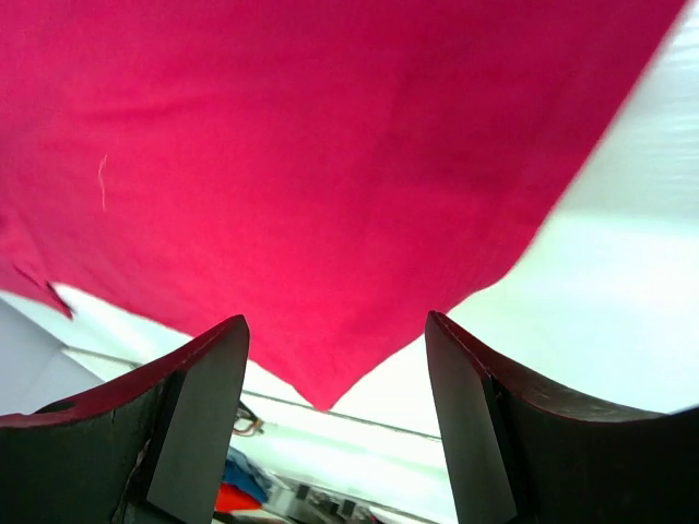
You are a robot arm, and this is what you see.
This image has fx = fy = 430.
Lining my fingers up with the red cloth at x=323, y=169 takes a sideways move of 0.8 centimetres to the left.
Along where the gripper points, the separation between its tips and the red cloth at x=323, y=169 is 8.8 centimetres.
